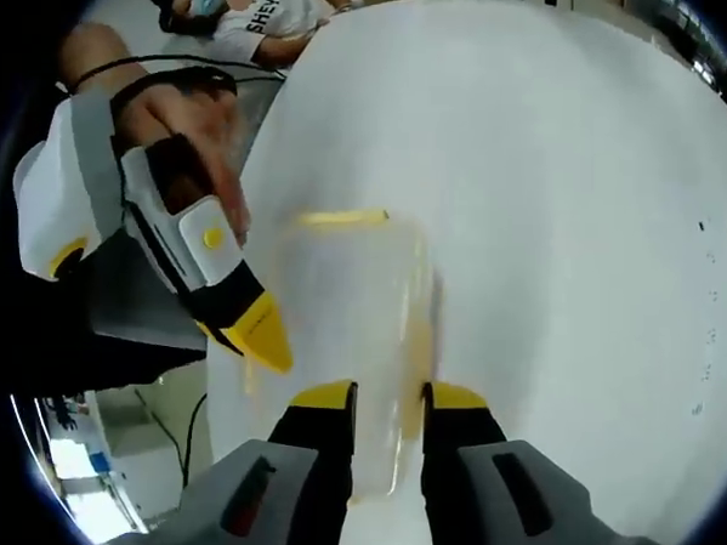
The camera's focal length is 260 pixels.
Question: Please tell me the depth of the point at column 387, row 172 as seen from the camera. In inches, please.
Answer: The depth is 8.7 inches.

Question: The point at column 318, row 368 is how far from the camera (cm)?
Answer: 21.1 centimeters.

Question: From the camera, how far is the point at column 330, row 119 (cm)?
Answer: 26.4 centimeters.

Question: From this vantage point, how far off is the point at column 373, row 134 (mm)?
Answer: Around 236 millimeters.

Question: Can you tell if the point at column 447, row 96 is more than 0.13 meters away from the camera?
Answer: Yes

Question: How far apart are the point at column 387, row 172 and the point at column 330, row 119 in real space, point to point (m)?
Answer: It's about 0.117 meters.

